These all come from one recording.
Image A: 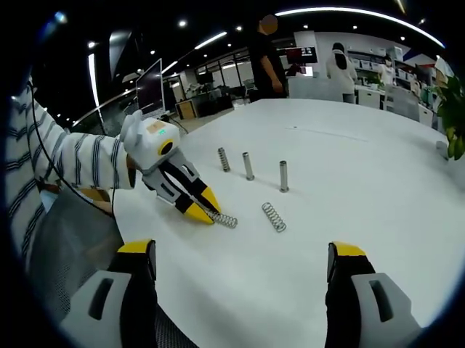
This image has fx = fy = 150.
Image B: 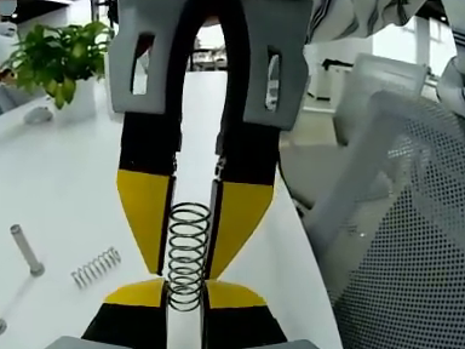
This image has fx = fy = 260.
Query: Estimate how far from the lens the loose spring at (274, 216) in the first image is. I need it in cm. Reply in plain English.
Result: Along the camera's viewing axis, the loose spring at (274, 216) in the first image is 21.9 cm out.
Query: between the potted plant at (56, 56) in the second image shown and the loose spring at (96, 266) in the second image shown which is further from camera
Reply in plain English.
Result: Between the potted plant at (56, 56) in the second image shown and the loose spring at (96, 266) in the second image shown, the one lying at greater depth is the potted plant.
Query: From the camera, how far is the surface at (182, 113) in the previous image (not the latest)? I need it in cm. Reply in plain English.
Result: The distance between the lens and the surface at (182, 113) in the previous image (not the latest) is 473.3 cm.
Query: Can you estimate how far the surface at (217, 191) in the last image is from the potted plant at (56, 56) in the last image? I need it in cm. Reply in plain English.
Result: Measured in 3D, the distance from the potted plant at (56, 56) in the last image to the surface at (217, 191) in the last image is 70.6 cm.
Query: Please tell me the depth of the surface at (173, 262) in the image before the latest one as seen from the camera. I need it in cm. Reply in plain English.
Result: The surface at (173, 262) in the image before the latest one has a depth from the camera of 19.1 cm.
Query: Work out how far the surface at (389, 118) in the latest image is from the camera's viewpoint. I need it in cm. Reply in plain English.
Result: Seen from the camera, the surface at (389, 118) in the latest image lies at a depth of 21.2 cm.
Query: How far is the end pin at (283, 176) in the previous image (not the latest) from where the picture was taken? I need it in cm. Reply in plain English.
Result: From where the picture was taken, the end pin at (283, 176) in the previous image (not the latest) is about 24.7 cm away.
